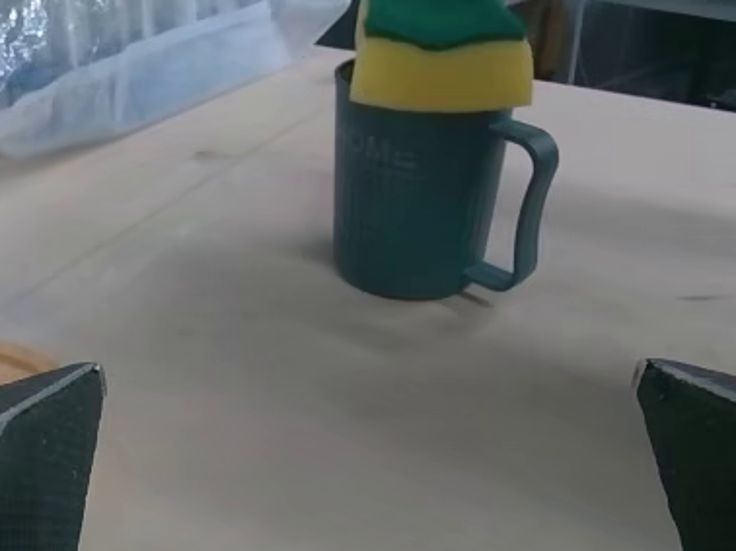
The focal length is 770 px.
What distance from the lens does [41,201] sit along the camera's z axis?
425 millimetres

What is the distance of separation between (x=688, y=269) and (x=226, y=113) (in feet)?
1.084

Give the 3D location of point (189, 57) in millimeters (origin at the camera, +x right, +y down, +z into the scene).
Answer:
(-126, -154, 549)

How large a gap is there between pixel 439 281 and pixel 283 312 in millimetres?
71

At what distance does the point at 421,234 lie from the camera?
0.336 m

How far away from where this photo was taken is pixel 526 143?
30.7cm

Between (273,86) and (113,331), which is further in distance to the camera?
(273,86)

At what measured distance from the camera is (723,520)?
81 mm

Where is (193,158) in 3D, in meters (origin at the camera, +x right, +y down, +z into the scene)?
(-0.110, -0.074, 0.487)

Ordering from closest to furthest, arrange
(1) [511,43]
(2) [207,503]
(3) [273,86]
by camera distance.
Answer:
(2) [207,503], (1) [511,43], (3) [273,86]

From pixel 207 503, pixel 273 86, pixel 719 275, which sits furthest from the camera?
pixel 273 86

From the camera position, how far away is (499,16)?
0.293m

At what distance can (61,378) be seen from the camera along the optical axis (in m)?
0.085

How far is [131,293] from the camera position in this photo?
345mm

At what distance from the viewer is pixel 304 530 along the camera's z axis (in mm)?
227

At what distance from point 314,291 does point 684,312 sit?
0.164m

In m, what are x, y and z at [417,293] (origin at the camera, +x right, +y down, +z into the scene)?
(0.022, 0.008, 0.350)

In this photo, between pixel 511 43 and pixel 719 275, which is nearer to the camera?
pixel 511 43

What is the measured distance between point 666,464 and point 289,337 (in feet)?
0.780

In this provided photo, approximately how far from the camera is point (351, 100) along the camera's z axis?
1.045 ft

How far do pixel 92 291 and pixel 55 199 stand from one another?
0.354 ft

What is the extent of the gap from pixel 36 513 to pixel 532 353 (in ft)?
0.874

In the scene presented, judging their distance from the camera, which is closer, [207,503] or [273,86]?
[207,503]
